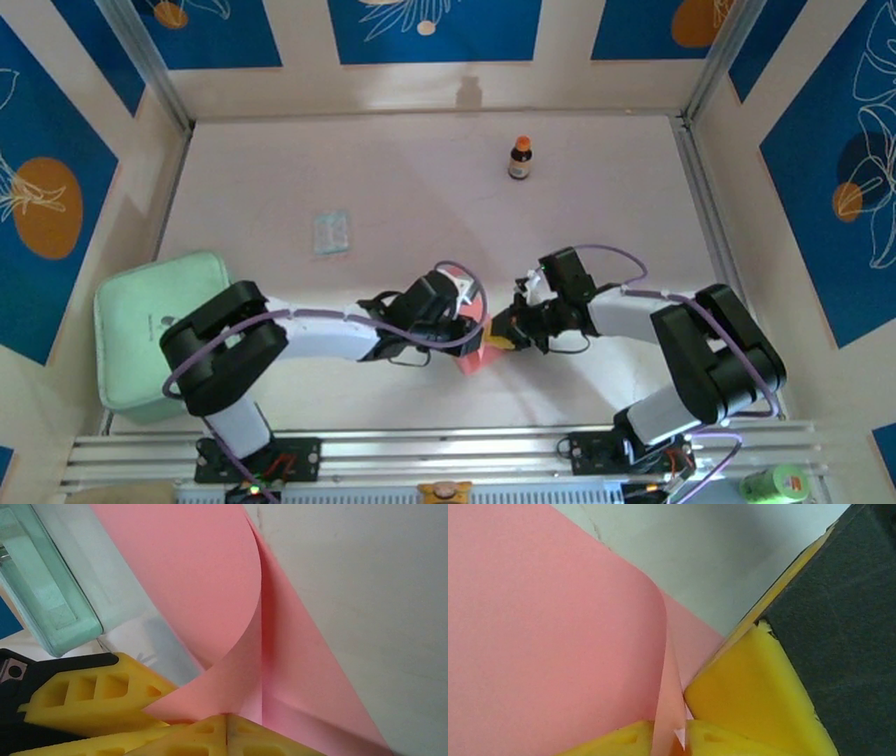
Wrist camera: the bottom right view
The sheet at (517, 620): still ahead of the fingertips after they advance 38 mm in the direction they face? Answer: No.
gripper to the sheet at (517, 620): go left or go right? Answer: Left.
